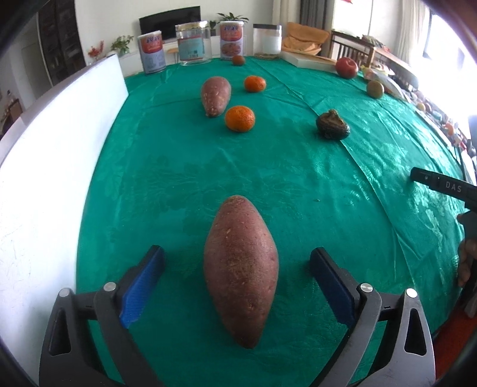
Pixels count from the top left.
- width (the orange located at (239, 117)): 3.1cm
